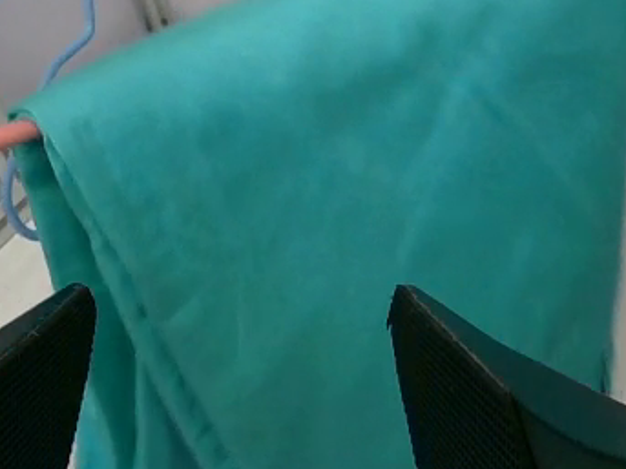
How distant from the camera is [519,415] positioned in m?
0.088

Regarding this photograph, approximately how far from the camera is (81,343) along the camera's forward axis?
0.139 metres

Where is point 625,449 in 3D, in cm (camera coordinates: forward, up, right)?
(7.4, -2.2, 3.1)

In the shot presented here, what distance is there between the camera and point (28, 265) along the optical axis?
652 mm

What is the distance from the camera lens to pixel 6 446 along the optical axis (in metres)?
0.096

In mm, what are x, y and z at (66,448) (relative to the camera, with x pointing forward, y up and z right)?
(128, -39, -45)

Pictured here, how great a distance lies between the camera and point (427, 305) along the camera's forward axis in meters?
0.138

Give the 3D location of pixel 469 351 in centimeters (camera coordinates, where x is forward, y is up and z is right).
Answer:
(11.0, -1.8, 2.3)

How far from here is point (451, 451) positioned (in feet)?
0.368

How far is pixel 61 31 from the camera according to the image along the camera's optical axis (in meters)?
0.764

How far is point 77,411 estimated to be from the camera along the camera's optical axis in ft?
0.445

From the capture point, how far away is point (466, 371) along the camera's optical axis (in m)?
0.107
